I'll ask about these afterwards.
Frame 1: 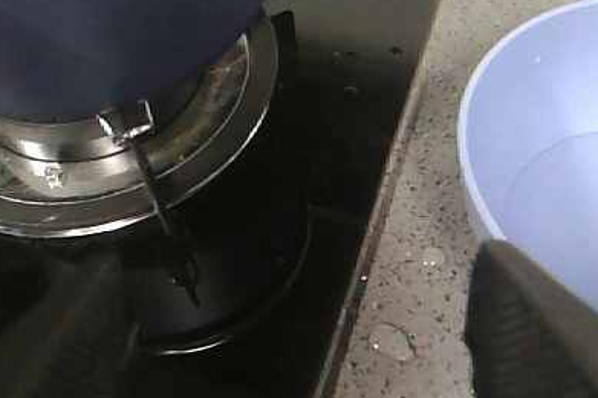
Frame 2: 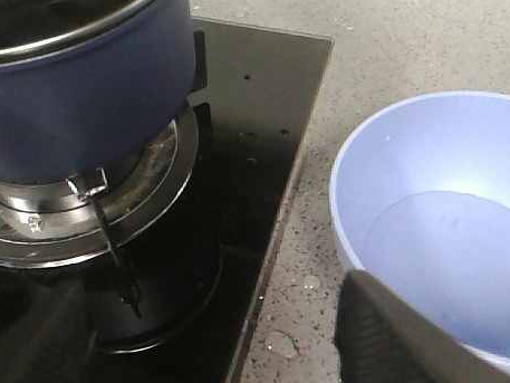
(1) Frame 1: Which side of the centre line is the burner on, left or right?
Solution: left
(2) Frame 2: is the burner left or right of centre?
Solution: left
